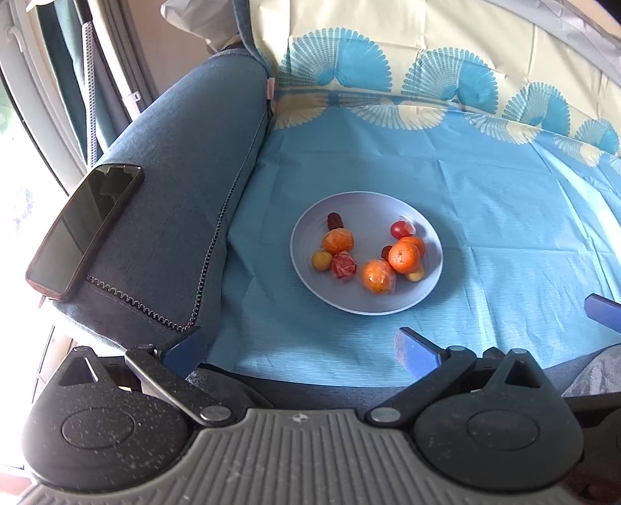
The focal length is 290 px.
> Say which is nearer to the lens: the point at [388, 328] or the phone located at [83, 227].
the phone located at [83, 227]
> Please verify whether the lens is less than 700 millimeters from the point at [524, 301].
yes
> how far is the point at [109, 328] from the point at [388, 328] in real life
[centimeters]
28.7 centimeters
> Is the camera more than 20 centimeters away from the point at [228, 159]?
yes
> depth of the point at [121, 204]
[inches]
9.3 inches
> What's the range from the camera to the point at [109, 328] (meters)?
0.198 meters
